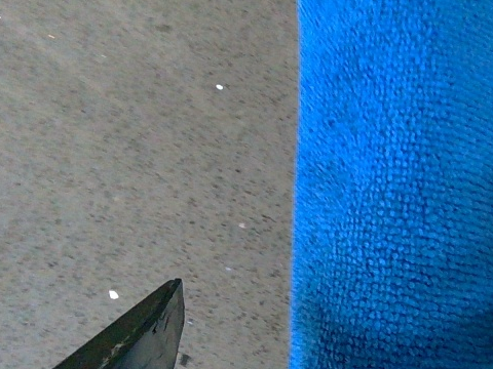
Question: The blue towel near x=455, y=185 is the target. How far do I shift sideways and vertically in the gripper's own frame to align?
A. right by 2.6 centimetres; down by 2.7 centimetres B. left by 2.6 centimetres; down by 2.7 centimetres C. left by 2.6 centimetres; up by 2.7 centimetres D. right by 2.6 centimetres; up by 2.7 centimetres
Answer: D. right by 2.6 centimetres; up by 2.7 centimetres

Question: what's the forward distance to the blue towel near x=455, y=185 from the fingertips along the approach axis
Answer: 0.8 centimetres.

